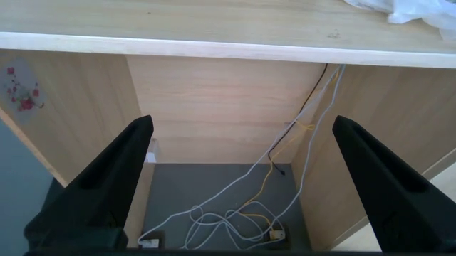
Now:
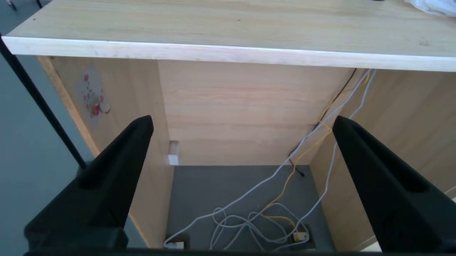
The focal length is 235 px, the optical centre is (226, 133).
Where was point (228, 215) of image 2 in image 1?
[205, 213]
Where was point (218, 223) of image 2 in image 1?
[194, 221]
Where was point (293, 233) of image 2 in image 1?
[268, 231]
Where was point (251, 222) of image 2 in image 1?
[228, 220]
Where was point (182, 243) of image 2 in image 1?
[157, 240]
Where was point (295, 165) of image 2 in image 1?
[272, 163]
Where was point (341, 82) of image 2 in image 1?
[313, 79]
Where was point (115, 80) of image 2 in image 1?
[59, 74]
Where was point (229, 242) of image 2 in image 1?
[205, 240]
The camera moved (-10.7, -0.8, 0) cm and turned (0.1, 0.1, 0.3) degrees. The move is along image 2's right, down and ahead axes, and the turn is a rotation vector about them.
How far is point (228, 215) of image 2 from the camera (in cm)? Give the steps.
Match in image 1: (205, 213)
Lens distortion: small
With the camera's turn undone = (205, 213) rotated by (-0.1, -0.1, -0.3) degrees = (205, 214)
Parallax in x = 205 - 228 = -23 px
Pixels from centre = 205 - 226 = -21 px
Depth = (focal length * move right - pixels from centre * move ahead) / parallax = (235 * (-10.7) - (-21) * 0) / (-23) = (-2514.5 - 0) / (-23) = -2514.5 / (-23) = 109.3 cm
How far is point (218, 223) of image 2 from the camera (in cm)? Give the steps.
Match in image 1: (194, 221)
Lens distortion: small
With the camera's turn undone = (194, 221) rotated by (-0.1, -0.1, -0.3) degrees = (194, 222)
Parallax in x = 194 - 218 = -24 px
Pixels from centre = 194 - 226 = -32 px
Depth = (focal length * move right - pixels from centre * move ahead) / parallax = (235 * (-10.7) - (-32) * 0) / (-24) = (-2514.5 - 0) / (-24) = -2514.5 / (-24) = 104.8 cm
